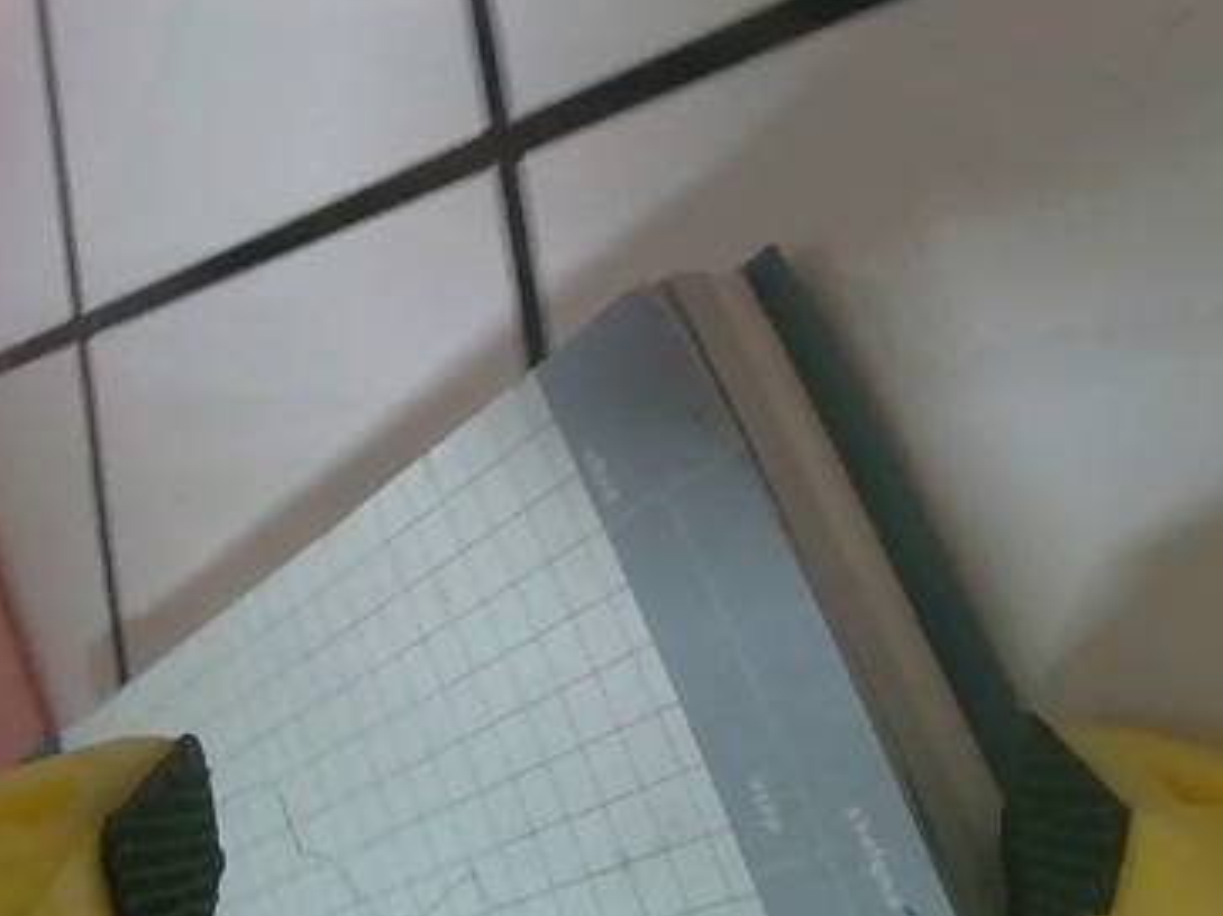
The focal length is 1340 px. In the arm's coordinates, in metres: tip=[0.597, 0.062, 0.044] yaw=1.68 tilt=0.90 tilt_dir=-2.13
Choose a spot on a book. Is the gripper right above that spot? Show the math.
Book: pixel (604, 749)
Spot straight below the gripper: (744, 754)
Error right in the image ~ -0.016 m
Error up in the image ~ -0.003 m
Image right, in the arm's axes = (cos(yaw), sin(yaw)) = (cos(1.68), sin(1.68)) = (-0.109, 0.994)
Image up, in the arm's axes = (-sin(yaw), cos(yaw)) = (-0.994, -0.109)
Move = error right * image right + error up * image up = -0.016 * (-0.109, 0.994) + (-0.003) * (-0.994, -0.109) = (0.005, -0.016) m
Target = tip + move = (0.597, 0.062) + (0.005, -0.016) = (0.602, 0.046) m
Length of the move = sqrt(0.005**2 + (-0.016)**2) = 0.017 m
Lined up (within 0.02 m)? 0.017 < 0.02, so yes
